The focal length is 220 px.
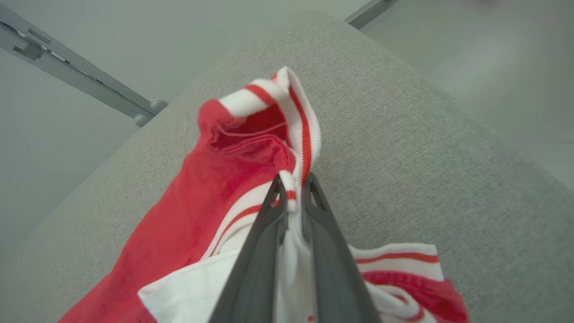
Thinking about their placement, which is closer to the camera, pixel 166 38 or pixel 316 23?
pixel 316 23

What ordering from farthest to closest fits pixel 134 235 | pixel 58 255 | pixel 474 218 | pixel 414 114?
pixel 58 255, pixel 134 235, pixel 414 114, pixel 474 218

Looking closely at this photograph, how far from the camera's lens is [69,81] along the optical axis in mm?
482

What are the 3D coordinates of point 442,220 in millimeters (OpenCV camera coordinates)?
(90, 35, 126)

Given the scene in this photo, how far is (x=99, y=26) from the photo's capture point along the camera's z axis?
1.440ft

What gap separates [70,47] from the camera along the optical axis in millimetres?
439

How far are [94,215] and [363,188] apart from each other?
255mm

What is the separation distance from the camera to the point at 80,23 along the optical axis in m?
0.42

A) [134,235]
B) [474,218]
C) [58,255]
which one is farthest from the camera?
[58,255]

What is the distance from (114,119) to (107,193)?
1.632 ft

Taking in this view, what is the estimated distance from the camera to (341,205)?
146 millimetres

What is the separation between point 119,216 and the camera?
0.20 m

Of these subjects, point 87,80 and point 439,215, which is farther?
point 87,80

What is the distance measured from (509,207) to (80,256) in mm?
337

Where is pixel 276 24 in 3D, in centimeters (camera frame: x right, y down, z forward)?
(-1.1, -14.9, 24.0)

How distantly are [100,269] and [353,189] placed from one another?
0.23 meters

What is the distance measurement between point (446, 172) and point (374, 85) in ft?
0.27

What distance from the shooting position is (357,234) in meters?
0.14

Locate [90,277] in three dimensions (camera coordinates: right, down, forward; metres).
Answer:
(-0.175, 0.104, 0.187)

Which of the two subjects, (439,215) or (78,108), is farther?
(78,108)

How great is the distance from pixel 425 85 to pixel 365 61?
2.02 inches

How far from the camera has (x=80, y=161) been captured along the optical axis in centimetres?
65.5

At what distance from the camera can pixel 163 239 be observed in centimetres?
17.2
